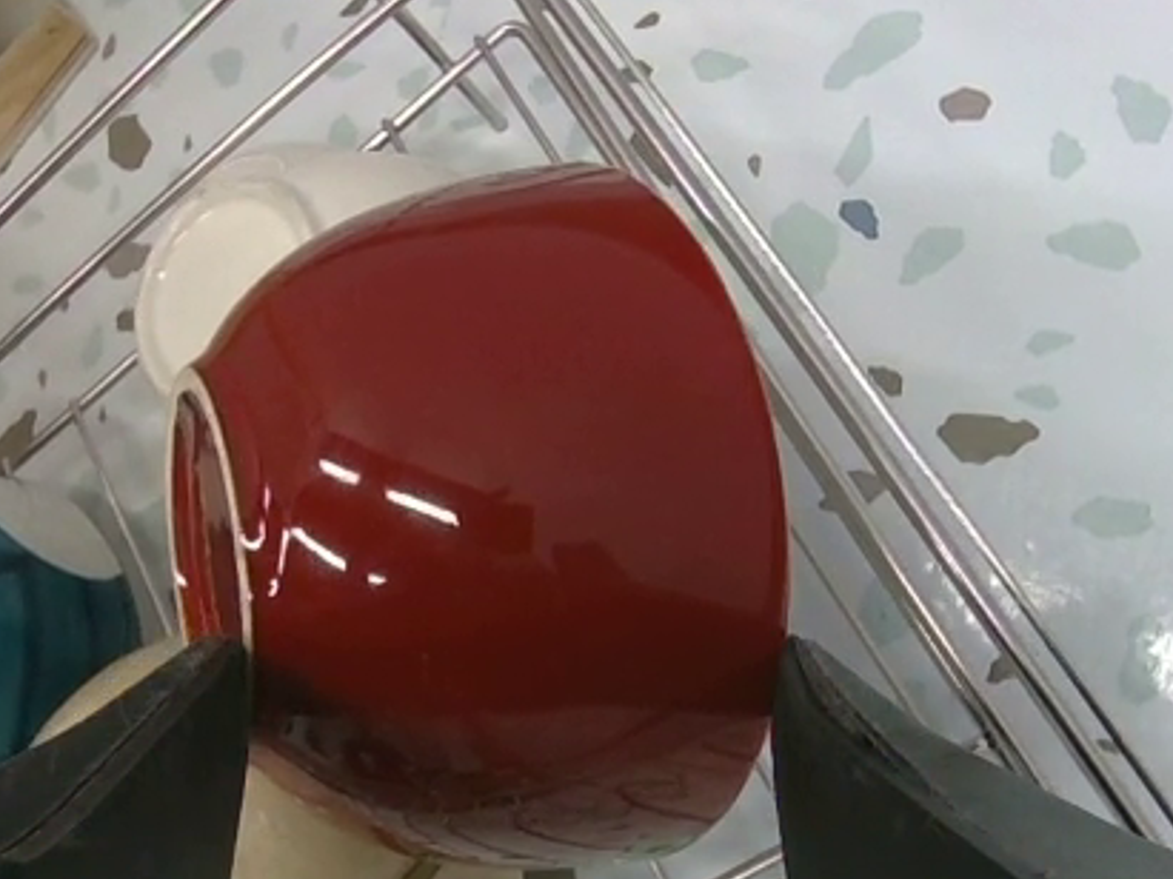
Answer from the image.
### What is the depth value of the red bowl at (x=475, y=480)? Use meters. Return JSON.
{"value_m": 0.136}

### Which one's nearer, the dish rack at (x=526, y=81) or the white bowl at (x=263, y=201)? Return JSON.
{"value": "white bowl"}

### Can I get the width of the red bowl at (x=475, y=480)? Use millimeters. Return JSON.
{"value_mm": 86}

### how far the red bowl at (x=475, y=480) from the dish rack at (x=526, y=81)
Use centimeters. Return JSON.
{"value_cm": 19.1}

